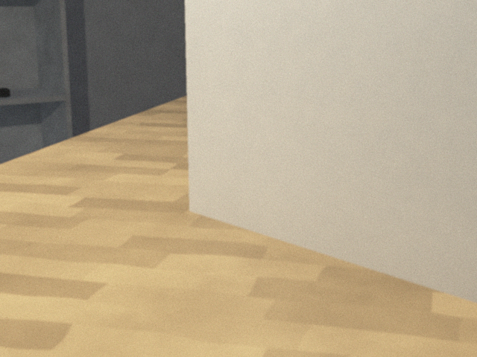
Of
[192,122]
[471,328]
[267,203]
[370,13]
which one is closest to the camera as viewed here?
[471,328]

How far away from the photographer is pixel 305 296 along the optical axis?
294 millimetres

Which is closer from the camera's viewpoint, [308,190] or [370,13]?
[370,13]

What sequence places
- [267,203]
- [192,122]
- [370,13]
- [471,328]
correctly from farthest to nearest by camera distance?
[192,122] → [267,203] → [370,13] → [471,328]

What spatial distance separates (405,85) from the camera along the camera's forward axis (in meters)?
0.29

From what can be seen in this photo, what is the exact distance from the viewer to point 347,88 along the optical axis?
0.32 m

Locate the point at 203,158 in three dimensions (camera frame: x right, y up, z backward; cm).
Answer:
(-1.8, 1.0, -39.8)

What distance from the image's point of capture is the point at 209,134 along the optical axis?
0.39 meters

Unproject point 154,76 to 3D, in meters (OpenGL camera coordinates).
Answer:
(-0.309, 0.375, -2.760)

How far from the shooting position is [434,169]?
0.956 feet

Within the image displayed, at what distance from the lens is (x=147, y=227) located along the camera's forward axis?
38.6 centimetres

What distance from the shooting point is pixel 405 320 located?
0.892 ft

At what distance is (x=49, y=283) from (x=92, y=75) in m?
2.40

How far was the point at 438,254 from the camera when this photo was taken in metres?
0.30

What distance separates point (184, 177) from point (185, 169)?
0.082ft

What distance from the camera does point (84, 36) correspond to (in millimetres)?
2589

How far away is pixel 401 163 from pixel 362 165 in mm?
20

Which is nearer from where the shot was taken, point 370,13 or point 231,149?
point 370,13

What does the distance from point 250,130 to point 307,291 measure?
0.10 m

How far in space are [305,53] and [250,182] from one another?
0.07 m

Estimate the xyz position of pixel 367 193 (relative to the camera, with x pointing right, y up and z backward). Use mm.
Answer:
(55, -6, -318)

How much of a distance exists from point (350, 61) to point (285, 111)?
0.05 m

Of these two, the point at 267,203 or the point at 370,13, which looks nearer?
the point at 370,13
